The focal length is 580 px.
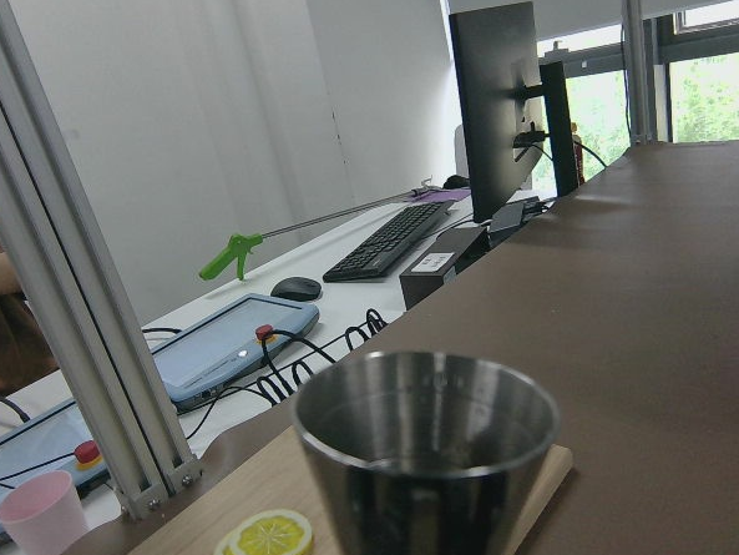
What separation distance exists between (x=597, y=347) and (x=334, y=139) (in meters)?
1.922

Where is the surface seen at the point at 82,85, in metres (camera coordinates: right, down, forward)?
(-1.125, -0.754, 2.257)

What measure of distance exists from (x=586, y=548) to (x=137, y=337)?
0.362 metres

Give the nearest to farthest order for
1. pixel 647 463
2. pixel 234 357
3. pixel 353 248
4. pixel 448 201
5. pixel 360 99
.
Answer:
1. pixel 647 463
2. pixel 234 357
3. pixel 353 248
4. pixel 448 201
5. pixel 360 99

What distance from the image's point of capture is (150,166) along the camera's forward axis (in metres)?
2.484

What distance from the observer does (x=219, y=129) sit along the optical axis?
2.653 meters

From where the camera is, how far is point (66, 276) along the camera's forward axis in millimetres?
421

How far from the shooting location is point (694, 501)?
15.27 inches

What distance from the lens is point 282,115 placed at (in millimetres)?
2474

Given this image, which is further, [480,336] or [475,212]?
[475,212]

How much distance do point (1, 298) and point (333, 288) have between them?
0.779m

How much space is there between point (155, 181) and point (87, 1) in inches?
28.76

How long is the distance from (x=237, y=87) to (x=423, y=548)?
8.127ft

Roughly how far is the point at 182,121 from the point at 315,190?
2.224ft

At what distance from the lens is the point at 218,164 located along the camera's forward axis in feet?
8.949

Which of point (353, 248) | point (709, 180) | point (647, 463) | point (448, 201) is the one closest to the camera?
point (647, 463)

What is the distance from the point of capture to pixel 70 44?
7.250ft

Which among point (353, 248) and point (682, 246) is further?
point (353, 248)

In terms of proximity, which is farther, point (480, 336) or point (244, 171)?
point (244, 171)

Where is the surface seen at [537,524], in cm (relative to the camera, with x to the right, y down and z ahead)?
(11.6, 17.0, 40.0)

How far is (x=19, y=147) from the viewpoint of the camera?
395 mm

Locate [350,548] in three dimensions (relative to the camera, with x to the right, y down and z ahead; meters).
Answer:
(-0.008, 0.112, 0.241)

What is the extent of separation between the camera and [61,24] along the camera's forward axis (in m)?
2.181
